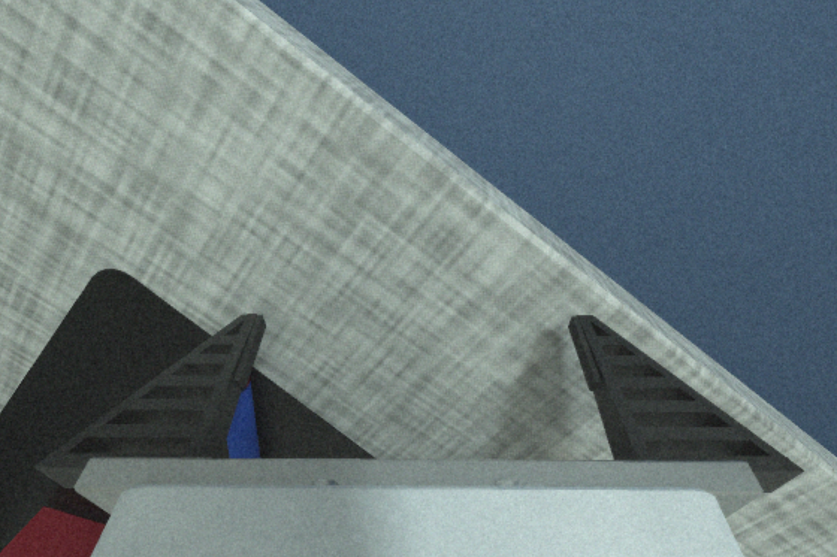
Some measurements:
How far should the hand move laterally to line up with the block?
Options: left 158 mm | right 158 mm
left 158 mm
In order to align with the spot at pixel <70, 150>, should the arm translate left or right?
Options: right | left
left
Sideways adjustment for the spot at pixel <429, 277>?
Right 4 mm
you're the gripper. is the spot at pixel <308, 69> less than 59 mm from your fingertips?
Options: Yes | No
No
